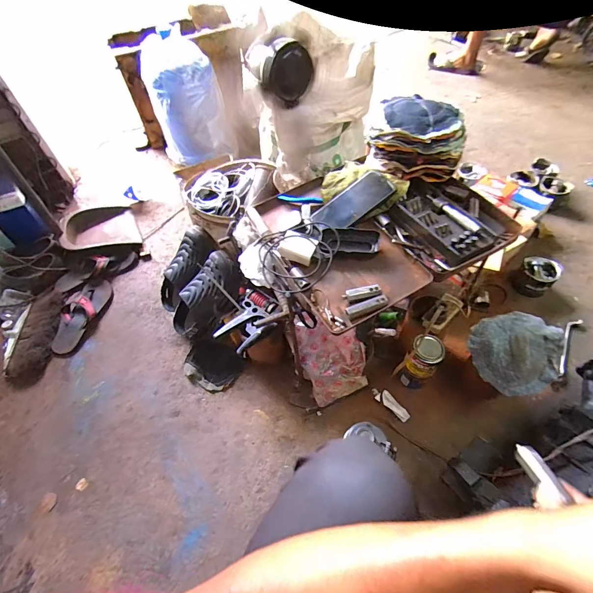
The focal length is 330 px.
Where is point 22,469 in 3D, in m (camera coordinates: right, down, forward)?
(-0.634, 0.401, 0.773)

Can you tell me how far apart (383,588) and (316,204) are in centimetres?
61.0

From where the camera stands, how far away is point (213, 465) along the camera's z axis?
764 mm

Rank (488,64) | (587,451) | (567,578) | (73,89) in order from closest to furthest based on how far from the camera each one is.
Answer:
(567,578) → (587,451) → (73,89) → (488,64)

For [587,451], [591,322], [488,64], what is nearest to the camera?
[587,451]

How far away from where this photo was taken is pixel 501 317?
27.47 inches

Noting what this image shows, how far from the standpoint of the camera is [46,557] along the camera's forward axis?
2.214 ft

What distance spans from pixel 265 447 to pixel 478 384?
21.29 inches

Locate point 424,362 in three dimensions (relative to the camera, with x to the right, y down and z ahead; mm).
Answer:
(280, 144, 730)

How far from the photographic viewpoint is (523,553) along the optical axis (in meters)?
0.20

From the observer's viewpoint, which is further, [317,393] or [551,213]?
[551,213]

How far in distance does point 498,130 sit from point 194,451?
162.5cm

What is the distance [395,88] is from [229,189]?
1.50 m

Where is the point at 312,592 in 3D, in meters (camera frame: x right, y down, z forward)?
(0.011, 0.206, 0.232)

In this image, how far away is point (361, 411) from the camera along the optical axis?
78.5 cm

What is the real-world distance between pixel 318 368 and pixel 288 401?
0.447 ft

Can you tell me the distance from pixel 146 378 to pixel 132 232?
58.3cm

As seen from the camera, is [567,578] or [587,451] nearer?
[567,578]

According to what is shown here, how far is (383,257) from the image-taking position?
60.9 centimetres

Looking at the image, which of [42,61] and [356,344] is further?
[42,61]

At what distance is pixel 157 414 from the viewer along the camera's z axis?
0.84m

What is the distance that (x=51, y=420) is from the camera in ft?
2.76

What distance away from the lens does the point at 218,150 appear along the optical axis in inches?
54.19
